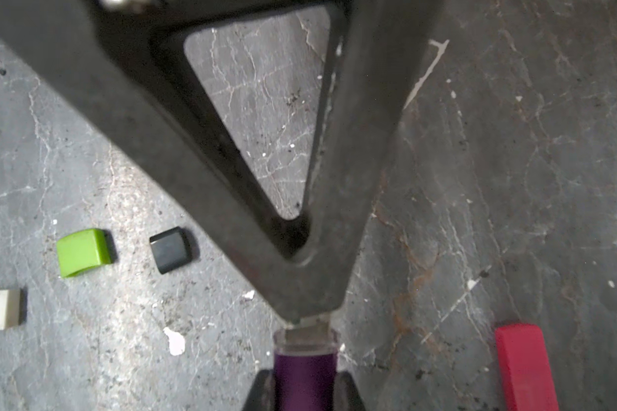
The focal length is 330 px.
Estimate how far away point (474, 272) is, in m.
0.160
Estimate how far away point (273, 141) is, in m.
0.166
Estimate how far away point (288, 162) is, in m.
0.165
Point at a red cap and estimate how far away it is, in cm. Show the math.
Position in the image: (526, 382)
Opposite edges: (507, 406), (555, 396)
Span in the image = sqrt((555 - 507)^2 + (406 - 396)^2) = 49 px
Physical span ≈ 2.1 cm
Distance from the camera = focal length * physical span / span in the image = 330 * 2.1 / 49 = 14.1 cm
